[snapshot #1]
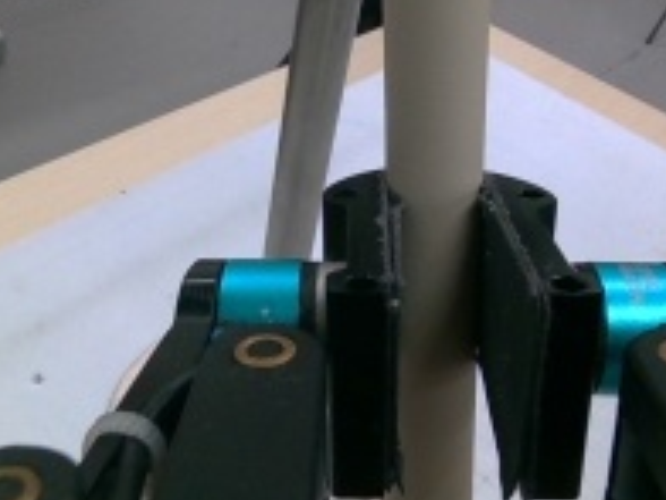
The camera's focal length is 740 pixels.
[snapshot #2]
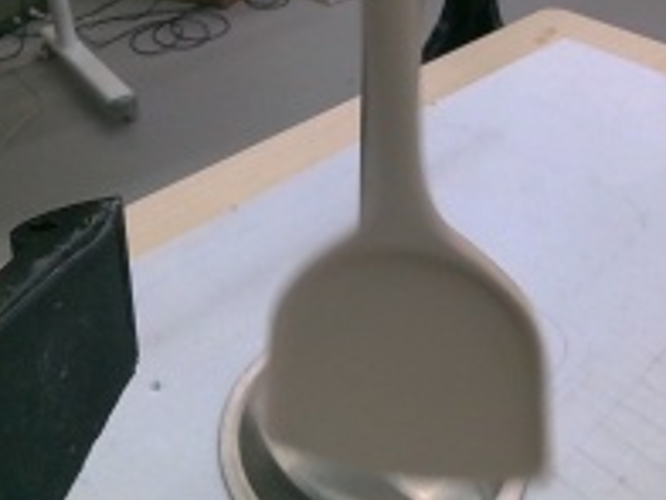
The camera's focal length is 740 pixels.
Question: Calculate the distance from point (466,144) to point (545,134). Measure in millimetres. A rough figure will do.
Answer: 65

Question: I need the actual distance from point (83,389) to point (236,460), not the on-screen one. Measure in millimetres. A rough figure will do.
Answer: 276

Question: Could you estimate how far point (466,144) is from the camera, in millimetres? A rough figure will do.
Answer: 553

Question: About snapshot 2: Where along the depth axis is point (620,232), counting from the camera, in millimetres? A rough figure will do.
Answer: 474

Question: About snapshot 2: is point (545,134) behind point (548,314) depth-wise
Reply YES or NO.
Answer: YES.

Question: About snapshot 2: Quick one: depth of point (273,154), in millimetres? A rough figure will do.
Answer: 555

